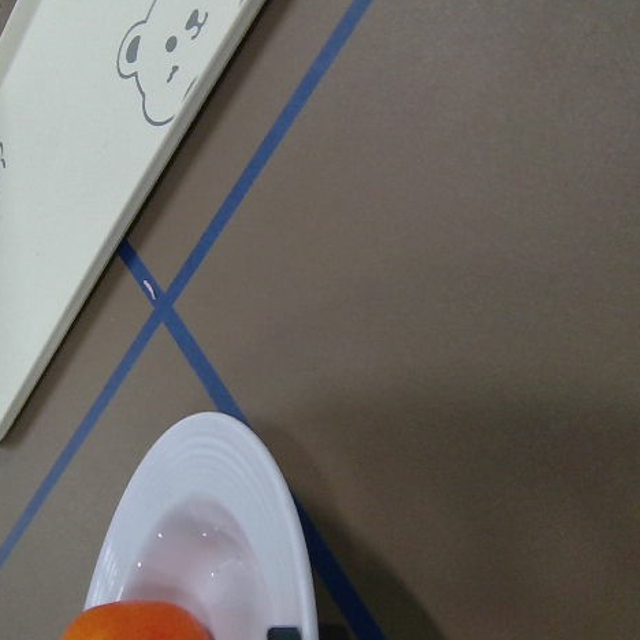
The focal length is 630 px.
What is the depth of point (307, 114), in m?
0.275
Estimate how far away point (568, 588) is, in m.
0.178
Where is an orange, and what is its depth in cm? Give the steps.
Location: (121, 625)
Edges: (70, 625), (201, 625)
Size in pixels = 201 - 70 = 131 px
Real size ≈ 4.7 cm
Depth = focal length × real size / size in pixels = 630 × 4.7 / 131 = 22.6 cm
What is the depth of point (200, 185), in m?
0.318
